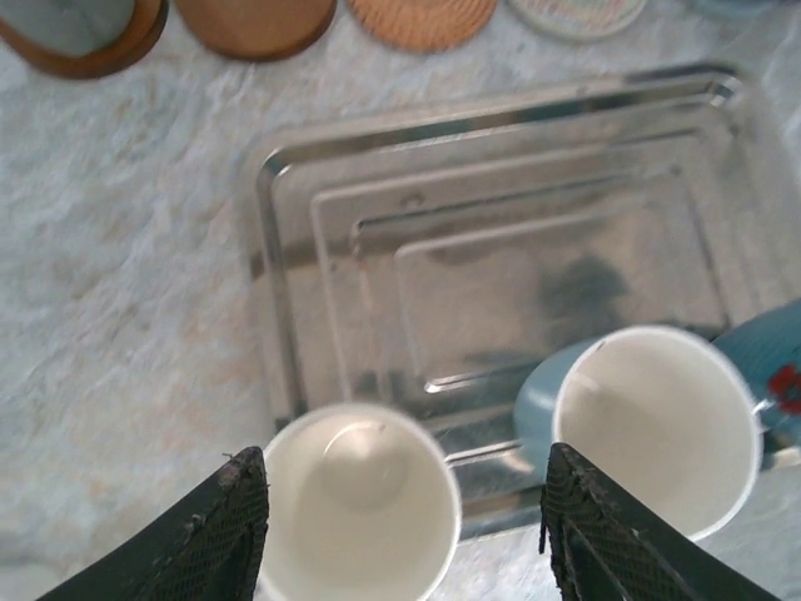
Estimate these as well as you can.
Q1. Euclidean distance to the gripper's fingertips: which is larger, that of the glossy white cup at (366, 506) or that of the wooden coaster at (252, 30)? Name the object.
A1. The wooden coaster

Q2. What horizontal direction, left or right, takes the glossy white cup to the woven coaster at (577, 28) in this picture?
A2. Right

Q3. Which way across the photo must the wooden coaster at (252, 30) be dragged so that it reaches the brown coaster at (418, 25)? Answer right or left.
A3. Right

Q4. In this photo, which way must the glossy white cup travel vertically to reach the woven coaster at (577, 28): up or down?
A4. Up

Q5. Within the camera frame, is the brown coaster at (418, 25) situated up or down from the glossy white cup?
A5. Up

